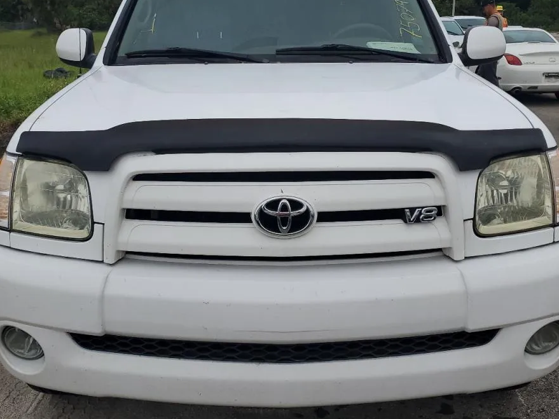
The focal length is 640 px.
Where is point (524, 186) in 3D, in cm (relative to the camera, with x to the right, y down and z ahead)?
(77, -7, 202)

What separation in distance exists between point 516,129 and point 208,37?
162 centimetres

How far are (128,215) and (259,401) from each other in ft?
2.18

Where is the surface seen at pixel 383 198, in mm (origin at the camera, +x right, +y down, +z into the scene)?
(299, -33, 1857)

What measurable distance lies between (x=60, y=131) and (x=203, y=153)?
1.58ft

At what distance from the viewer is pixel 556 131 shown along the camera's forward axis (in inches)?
341

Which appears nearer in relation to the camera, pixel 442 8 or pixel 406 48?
pixel 406 48

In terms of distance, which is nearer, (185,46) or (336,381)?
(336,381)

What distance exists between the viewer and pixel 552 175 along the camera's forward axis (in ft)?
6.74

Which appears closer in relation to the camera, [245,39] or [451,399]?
[451,399]

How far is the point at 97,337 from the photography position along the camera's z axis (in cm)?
193

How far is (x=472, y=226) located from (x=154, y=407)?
4.73ft

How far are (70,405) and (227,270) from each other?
1.15 meters

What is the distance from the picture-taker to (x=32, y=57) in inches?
710

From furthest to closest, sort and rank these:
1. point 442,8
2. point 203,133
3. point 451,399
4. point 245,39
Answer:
point 442,8, point 245,39, point 451,399, point 203,133

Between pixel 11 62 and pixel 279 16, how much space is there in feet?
48.4

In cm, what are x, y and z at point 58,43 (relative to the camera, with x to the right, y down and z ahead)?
(-113, -85, 327)

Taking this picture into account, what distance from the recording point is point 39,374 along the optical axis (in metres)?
1.99

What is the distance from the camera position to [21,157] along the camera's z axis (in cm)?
199

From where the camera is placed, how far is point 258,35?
3078 mm

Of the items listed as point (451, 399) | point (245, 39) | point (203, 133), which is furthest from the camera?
point (245, 39)

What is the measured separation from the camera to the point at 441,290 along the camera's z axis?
183 cm

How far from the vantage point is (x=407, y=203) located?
1873mm
